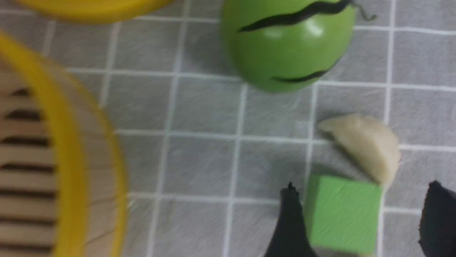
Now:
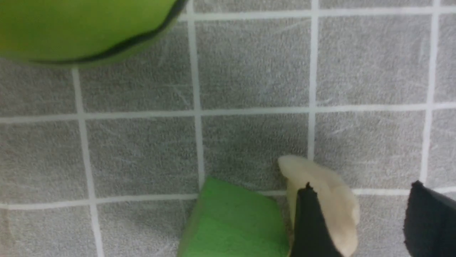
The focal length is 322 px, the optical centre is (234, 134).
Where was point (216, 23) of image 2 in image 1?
[330, 90]
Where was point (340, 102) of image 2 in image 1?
[402, 140]
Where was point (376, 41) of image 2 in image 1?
[421, 108]
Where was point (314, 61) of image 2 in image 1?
[386, 115]
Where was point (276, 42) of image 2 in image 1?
[363, 103]
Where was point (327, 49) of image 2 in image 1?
[393, 109]
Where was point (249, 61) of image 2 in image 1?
[347, 112]
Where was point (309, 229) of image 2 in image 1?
on the gripper
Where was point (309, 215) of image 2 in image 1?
on the gripper
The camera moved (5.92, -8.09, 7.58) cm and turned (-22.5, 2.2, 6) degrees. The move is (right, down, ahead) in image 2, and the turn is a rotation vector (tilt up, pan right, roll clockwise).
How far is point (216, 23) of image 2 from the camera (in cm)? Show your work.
Same point in image 1: (330, 90)
Lens distortion: small
With the camera's turn undone = (330, 90) rotated by (22.5, -2.2, -6) degrees = (317, -64)
Shift in x = 317 - 216 = 101 px
Pixels from centre = 317 - 234 = 83 px
Depth = (focal length * move right - pixels from centre * move ahead) / shift = (322 * 5.92 - 83 * 7.58) / 101 = (1906.24 - 629.14) / 101 = 1277.1 / 101 = 12.6 cm
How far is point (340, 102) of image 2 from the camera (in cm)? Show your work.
Same point in image 1: (402, 140)
Lens distortion: small
With the camera's turn undone = (402, 140) rotated by (22.5, -2.2, -6) degrees = (393, -10)
Shift in y = -10 - 102 = -112 px
Pixels from centre = -10 - 134 = -144 px
Depth = (focal length * move down - pixels from centre * move ahead) / shift = (322 * (-8.09) - (-144) * 7.58) / (-112) = (-2604.98 - (-1091.52)) / (-112) = -1513.46 / (-112) = 13.5 cm
